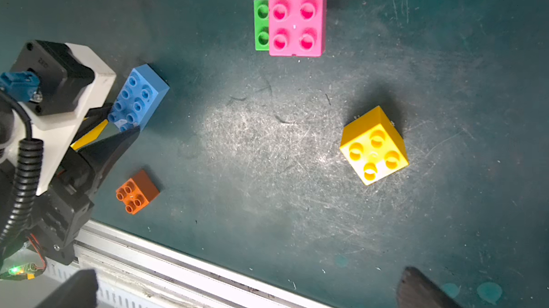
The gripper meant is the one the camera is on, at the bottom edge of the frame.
[INFO] fingertip centering move for the green brick at (258,38): 1.1 cm right; 3.8 cm up
[INFO] the yellow brick at (373,146) horizontal side vs hand: right
[INFO] fingers to the yellow brick at (373,146) forward along the gripper's axis: 10.9 cm
